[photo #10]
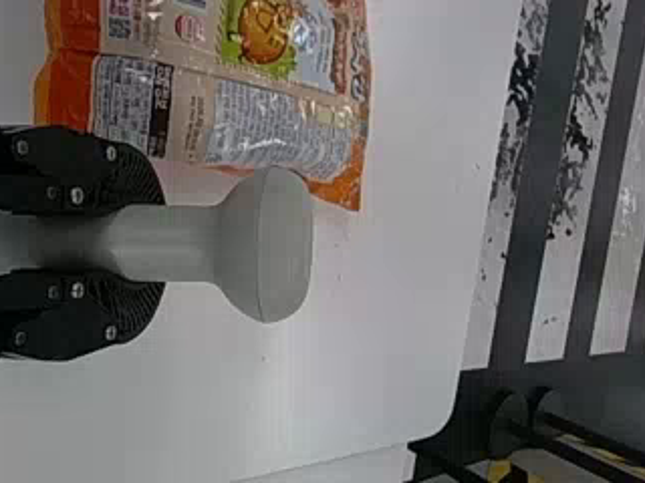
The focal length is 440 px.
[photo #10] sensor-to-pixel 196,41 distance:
240 mm
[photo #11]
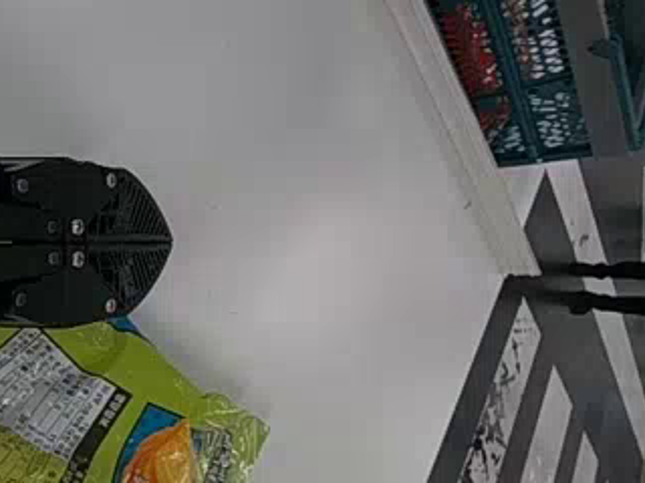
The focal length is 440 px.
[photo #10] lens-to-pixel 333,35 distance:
298 mm
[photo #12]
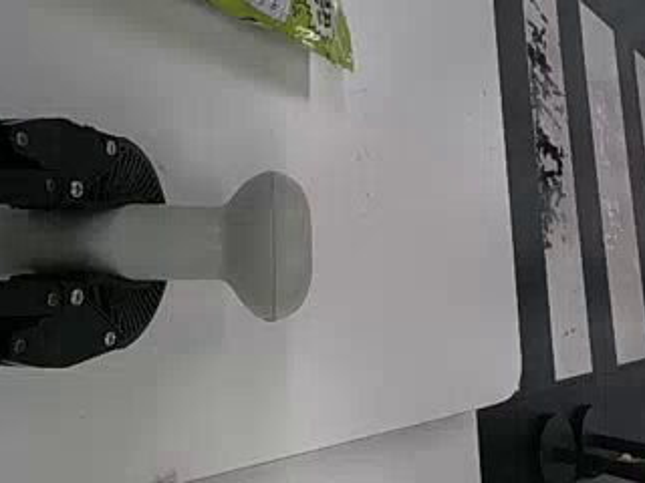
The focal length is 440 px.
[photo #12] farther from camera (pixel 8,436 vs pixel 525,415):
pixel 525,415
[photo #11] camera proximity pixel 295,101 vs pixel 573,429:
pixel 295,101
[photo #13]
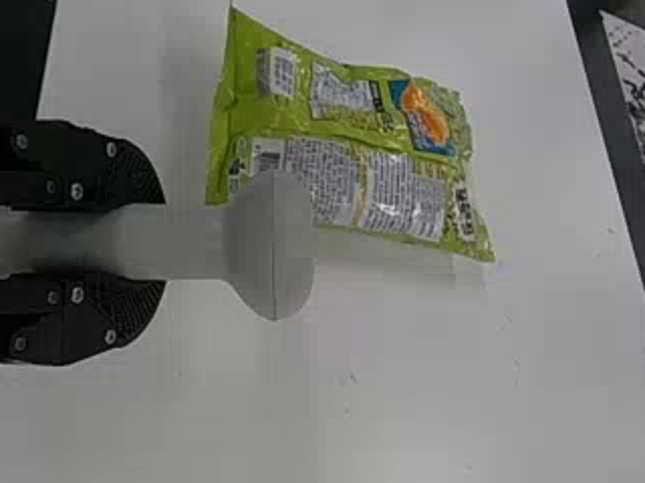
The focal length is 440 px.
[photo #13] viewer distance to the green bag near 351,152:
306 mm
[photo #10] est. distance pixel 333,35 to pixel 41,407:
312 mm
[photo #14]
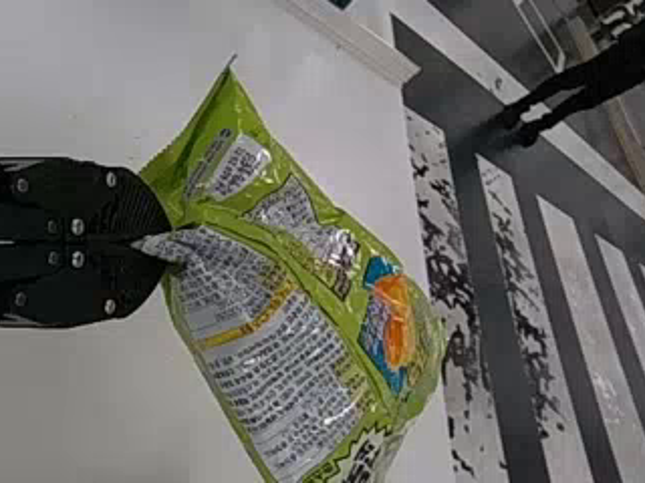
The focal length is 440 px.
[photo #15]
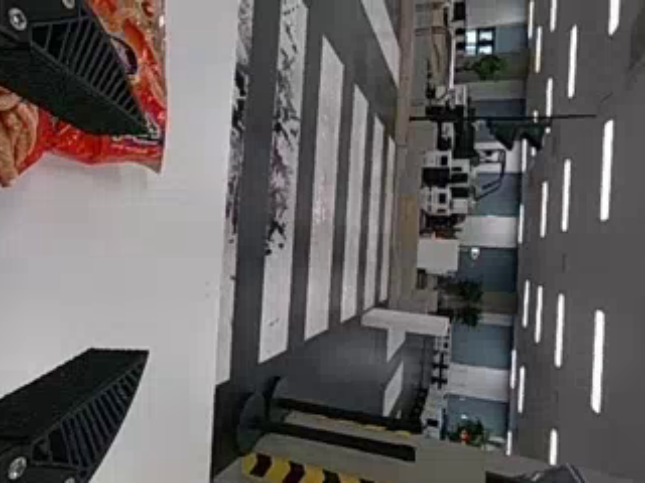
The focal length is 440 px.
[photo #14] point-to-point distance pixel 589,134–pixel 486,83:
2398 mm
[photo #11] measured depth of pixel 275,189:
323 mm
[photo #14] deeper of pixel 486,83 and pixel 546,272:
pixel 486,83
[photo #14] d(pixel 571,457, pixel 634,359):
1460 mm
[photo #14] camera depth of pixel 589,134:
5099 mm
